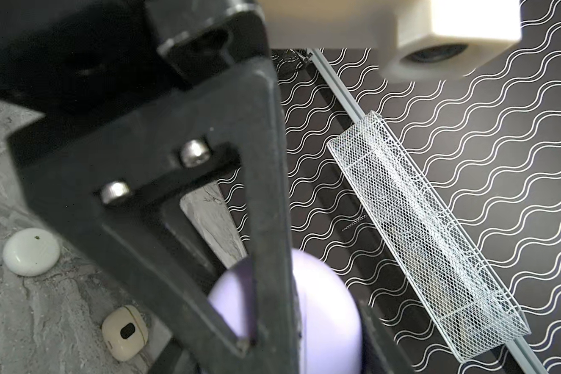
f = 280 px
distance from fingertips to the cream case at (125, 332): 12.8 in.
left or right the round white case at (31, 252): Left.
camera range to the round white case at (31, 252): 11.8 in.
